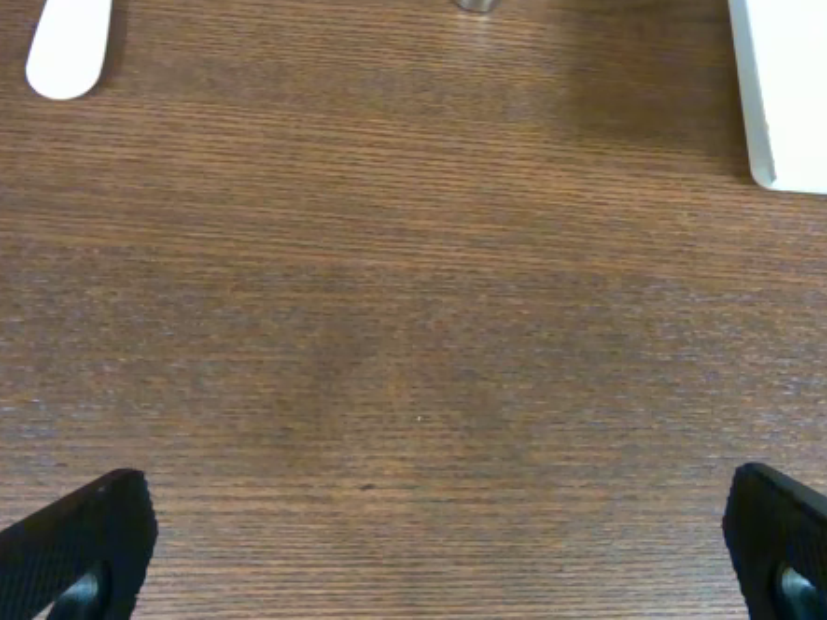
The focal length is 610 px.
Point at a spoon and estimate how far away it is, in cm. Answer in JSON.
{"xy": [66, 53], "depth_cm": 19.2}
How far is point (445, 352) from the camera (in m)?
0.178
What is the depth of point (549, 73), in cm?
20.8
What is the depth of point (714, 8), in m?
0.223
